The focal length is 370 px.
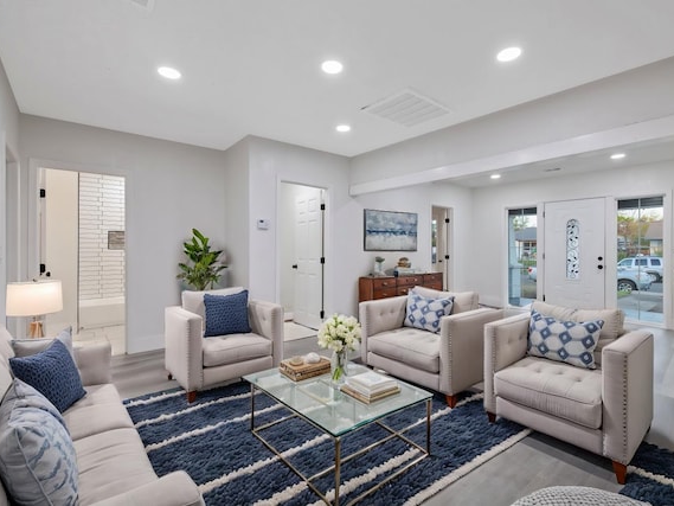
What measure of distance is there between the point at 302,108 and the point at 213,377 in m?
2.52

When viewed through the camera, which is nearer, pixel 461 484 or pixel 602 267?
pixel 461 484

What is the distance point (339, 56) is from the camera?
100 inches

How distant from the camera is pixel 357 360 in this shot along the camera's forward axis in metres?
3.81

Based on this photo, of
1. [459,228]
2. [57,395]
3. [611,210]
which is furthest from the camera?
[459,228]

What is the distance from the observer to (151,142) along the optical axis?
4412mm

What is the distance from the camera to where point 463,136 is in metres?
3.75

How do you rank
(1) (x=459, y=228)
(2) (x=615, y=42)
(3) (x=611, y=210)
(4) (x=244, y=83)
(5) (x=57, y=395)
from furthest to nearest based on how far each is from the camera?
(1) (x=459, y=228), (3) (x=611, y=210), (4) (x=244, y=83), (2) (x=615, y=42), (5) (x=57, y=395)

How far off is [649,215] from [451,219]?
121 inches

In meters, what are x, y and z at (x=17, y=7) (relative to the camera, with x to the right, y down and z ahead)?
(-1.78, -1.37, 2.10)

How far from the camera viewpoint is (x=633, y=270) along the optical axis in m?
5.74

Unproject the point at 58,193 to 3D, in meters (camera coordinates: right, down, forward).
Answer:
(-4.19, -0.89, 5.65)

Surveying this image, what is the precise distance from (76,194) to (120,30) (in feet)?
14.4

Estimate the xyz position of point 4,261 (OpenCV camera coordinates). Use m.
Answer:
(-2.63, 0.07, 2.98)

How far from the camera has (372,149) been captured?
4.89 m

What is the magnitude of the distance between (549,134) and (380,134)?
69.4 inches

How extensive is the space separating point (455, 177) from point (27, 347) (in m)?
3.72

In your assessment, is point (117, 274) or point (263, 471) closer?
point (263, 471)

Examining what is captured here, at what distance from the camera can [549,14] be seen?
204 centimetres

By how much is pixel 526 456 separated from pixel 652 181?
17.6ft

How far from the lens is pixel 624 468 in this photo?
72.6 inches

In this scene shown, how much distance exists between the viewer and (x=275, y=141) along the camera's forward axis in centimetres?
456
